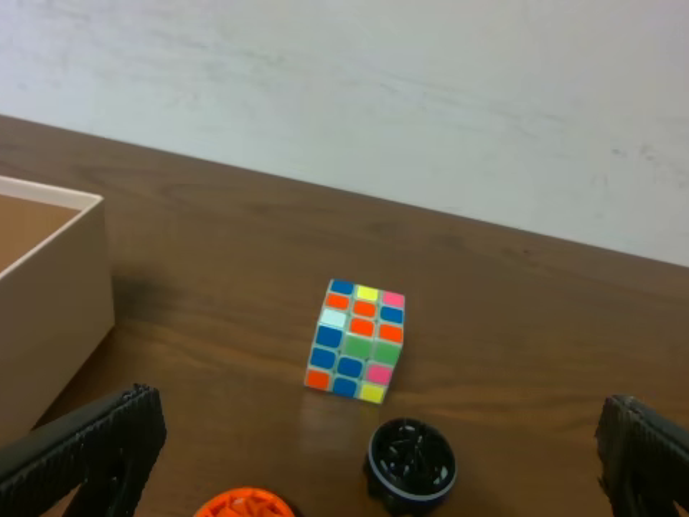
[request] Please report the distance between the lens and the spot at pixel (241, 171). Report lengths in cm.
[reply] 60.6
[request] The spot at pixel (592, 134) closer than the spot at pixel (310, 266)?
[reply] No.
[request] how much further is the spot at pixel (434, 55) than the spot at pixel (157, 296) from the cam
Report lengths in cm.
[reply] 14.0
